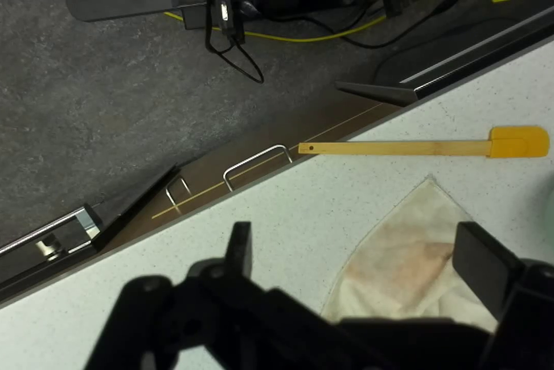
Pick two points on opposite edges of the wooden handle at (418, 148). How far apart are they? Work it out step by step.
Physical size ≈ 22.3 cm
Edges: (298, 148), (490, 148)
Size in pixels = 490 - 298 = 192 px
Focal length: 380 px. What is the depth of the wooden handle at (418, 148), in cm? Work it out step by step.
Distance = focal length · physical size / size in pixels = 380 · 22.3 / 192 = 44.1 cm
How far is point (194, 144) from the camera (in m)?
1.302
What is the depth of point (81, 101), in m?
1.247
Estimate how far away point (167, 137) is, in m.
1.292
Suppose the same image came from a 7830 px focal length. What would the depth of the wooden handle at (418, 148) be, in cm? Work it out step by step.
Distance = focal length · physical size / size in pixels = 7830 · 22.3 / 192 = 909.4 cm
